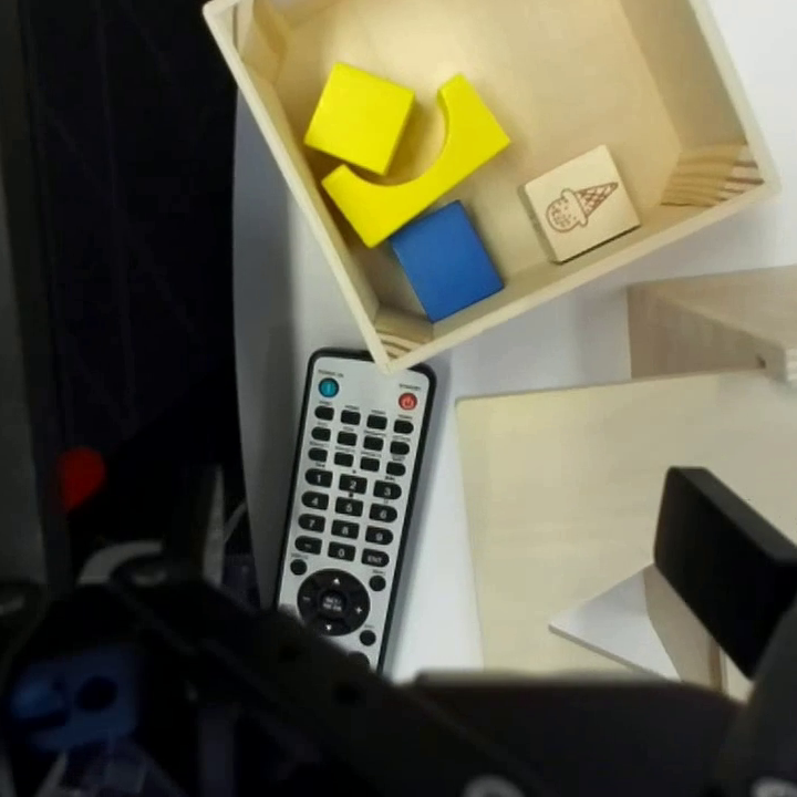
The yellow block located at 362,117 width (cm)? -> 3.2 cm
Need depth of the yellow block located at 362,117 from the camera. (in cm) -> 28.4 cm
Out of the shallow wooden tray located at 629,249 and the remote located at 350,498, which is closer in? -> the shallow wooden tray
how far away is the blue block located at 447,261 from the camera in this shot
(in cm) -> 30.4 cm
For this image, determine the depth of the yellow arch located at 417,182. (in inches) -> 11.4 in
